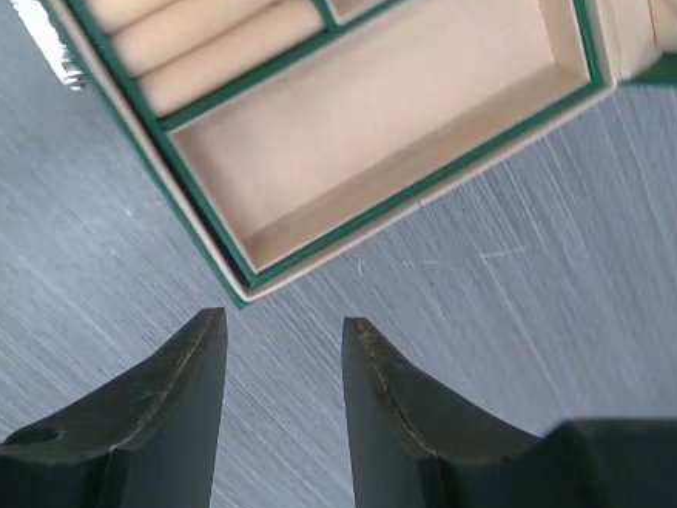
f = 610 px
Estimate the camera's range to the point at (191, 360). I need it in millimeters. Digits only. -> 106
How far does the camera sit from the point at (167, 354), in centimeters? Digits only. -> 10.9
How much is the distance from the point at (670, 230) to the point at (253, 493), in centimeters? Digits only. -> 28.4
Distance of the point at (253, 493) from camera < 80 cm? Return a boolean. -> True
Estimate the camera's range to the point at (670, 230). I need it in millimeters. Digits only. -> 362
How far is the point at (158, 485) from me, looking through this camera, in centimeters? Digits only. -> 7.5
